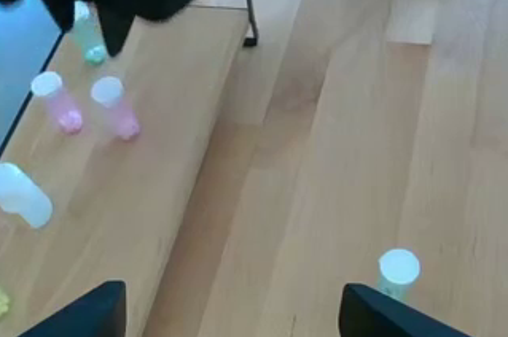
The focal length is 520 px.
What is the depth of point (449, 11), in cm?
52.0
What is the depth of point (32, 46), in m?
1.925
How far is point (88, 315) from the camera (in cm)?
8.8
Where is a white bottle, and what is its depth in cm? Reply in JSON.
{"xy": [11, 188], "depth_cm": 41.0}
